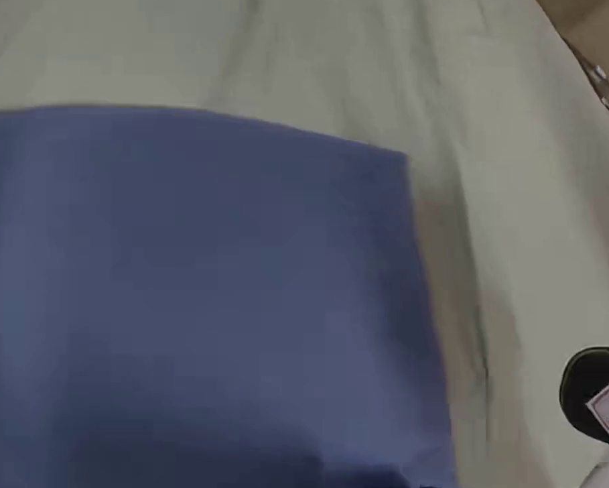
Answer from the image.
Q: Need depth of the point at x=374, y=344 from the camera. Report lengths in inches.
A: 4.9
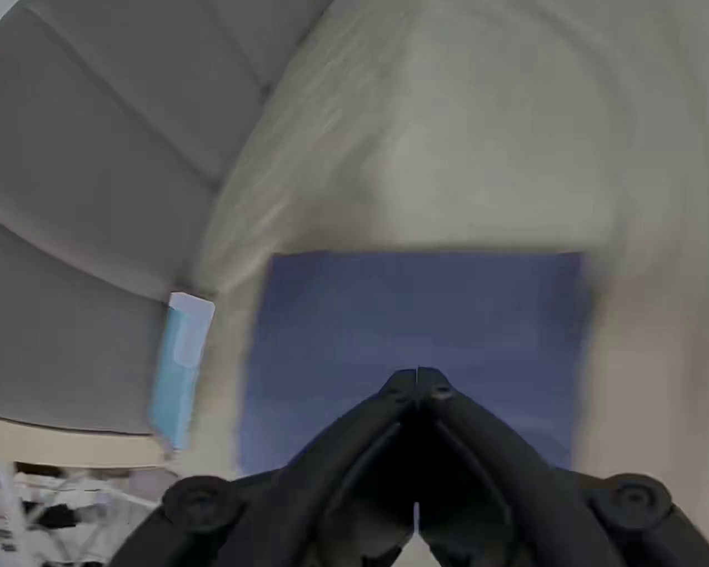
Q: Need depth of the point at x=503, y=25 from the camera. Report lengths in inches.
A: 10.9
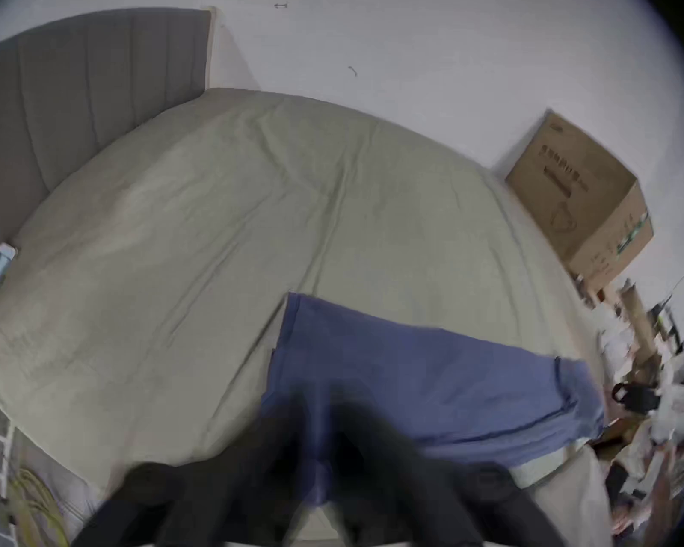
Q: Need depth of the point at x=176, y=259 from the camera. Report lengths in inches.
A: 9.0
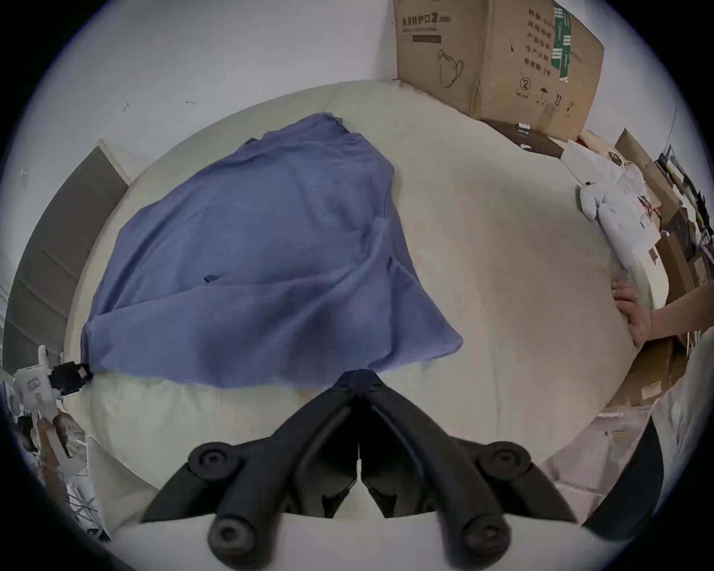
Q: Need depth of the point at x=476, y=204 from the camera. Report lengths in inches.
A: 8.3
